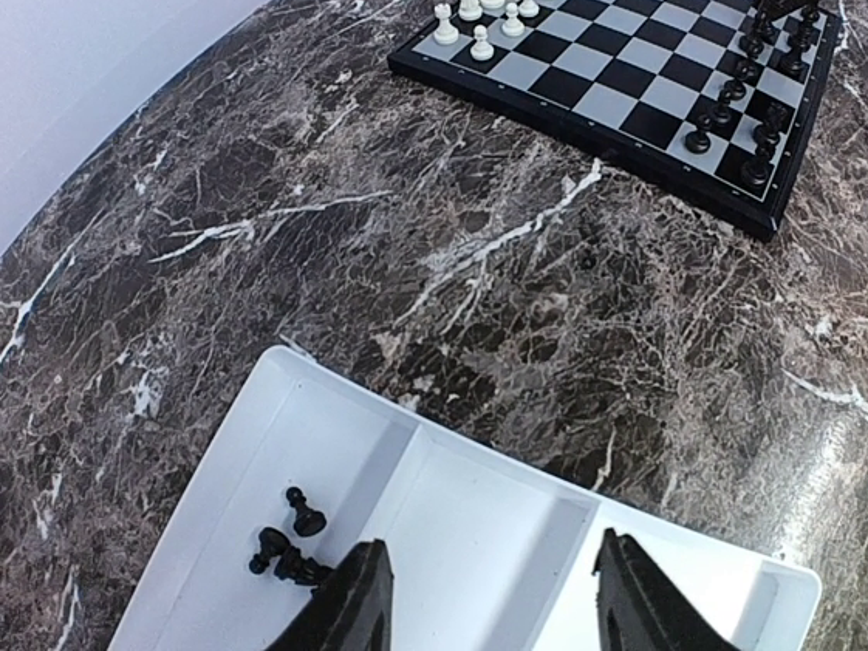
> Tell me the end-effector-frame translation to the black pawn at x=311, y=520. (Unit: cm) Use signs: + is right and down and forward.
(-7.9, 9.7, 8.9)
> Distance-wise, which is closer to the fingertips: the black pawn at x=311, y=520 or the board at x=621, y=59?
black pawn
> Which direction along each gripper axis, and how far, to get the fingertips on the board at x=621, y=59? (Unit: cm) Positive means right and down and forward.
(9.0, -9.0, 30.4)
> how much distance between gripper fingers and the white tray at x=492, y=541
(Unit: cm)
13.6
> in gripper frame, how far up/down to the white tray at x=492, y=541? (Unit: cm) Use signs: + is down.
10.4
